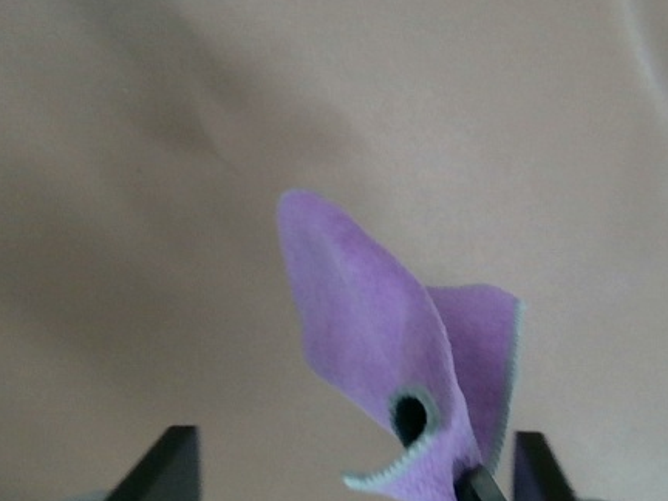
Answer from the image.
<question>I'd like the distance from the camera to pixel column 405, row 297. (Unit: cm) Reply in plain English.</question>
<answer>About 20.9 cm.</answer>
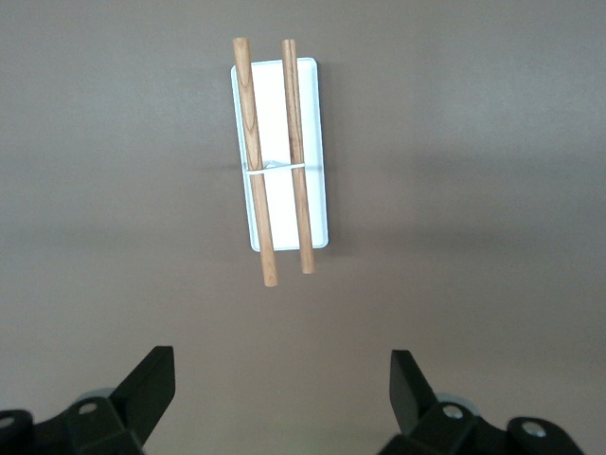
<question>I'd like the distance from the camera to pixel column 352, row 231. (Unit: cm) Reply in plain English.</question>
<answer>About 50.4 cm.</answer>
